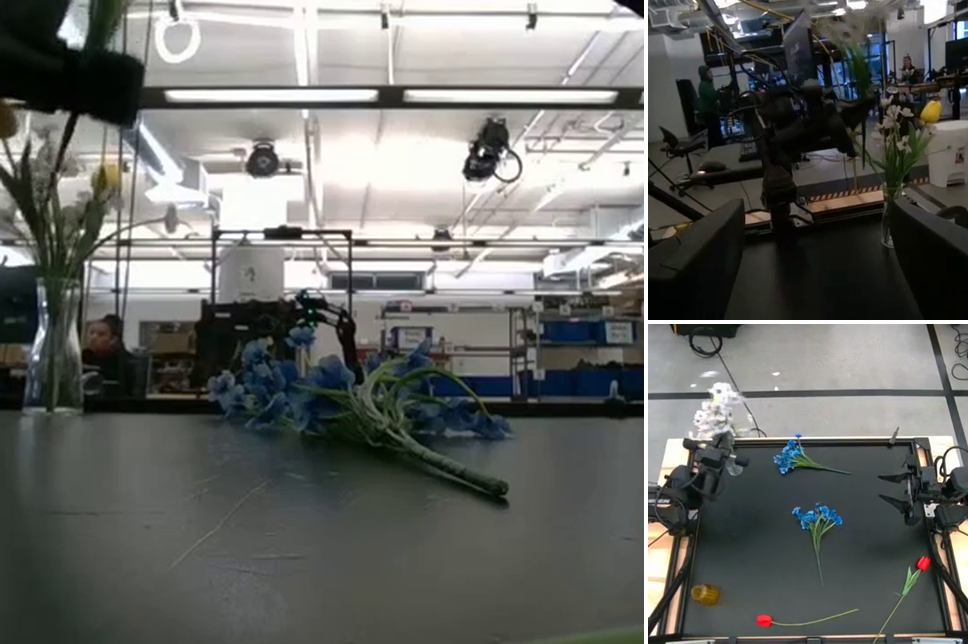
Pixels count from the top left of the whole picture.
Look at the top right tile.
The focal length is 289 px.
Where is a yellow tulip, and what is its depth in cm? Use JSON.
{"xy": [931, 111], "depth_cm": 59.5}
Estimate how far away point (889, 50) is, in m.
5.39
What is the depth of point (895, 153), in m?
0.61
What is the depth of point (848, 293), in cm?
53.3
